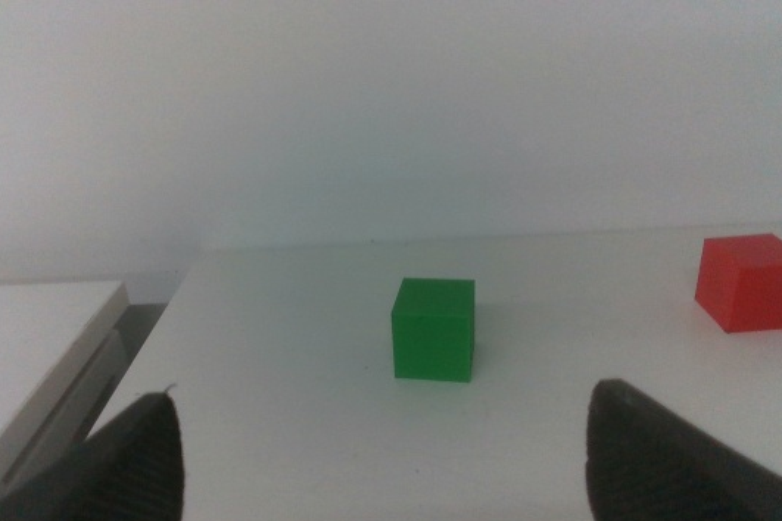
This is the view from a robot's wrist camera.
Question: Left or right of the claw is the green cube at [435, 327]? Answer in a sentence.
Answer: Relative to my fingers, the green cube at [435, 327] is on my right.

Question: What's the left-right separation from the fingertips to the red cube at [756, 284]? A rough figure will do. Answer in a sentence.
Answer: Measured left/right from the fingertips, the red cube at [756, 284] sits 27 cm to the right.

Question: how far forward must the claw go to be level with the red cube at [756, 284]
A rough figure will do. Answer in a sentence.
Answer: The red cube at [756, 284] lies ahead of the gripper tips, along the gripper axis, by 32 cm.

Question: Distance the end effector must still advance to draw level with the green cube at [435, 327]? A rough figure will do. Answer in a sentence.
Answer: Projected onto the approach axis, the distance from the fingertips to the green cube at [435, 327] comes to 29 cm.

